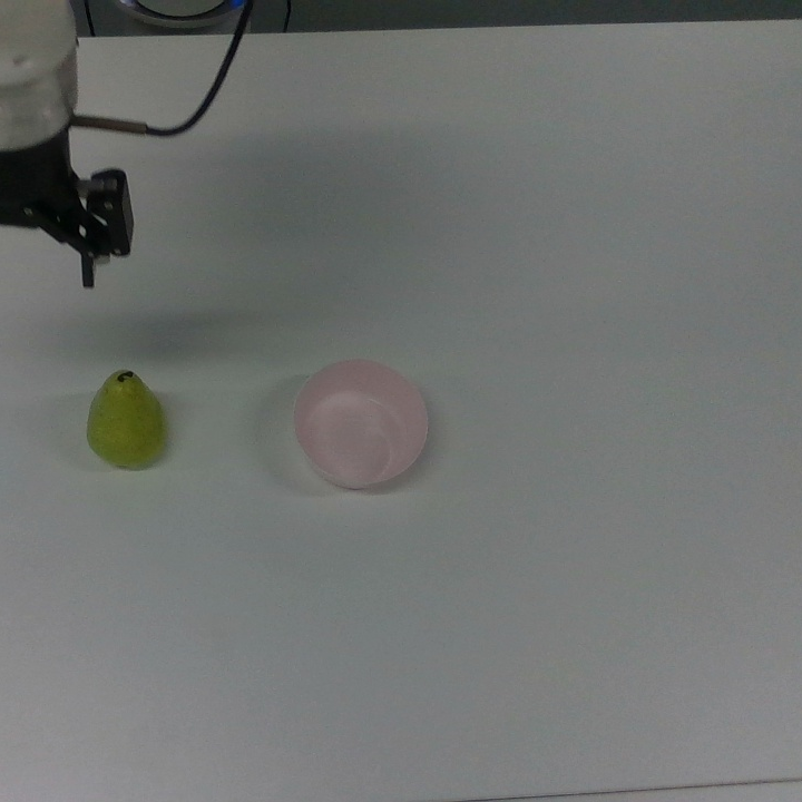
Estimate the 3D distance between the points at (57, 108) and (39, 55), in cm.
4.2
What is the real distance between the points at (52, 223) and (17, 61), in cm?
15.1
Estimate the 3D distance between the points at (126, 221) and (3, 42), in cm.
19.4
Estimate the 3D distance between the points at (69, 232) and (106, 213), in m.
0.032
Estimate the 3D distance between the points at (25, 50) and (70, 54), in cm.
3.6
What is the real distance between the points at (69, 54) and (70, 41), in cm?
0.6
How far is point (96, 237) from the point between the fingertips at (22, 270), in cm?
7.3
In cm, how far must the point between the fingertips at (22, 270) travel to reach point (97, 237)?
7.4
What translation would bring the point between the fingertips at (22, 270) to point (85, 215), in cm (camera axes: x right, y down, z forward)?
5.2, -3.1, -4.3
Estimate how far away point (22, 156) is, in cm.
55.8
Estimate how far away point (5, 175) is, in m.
0.569
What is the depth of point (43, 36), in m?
0.495
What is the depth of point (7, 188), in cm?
57.8
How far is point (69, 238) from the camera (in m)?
0.648
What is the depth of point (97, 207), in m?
0.632
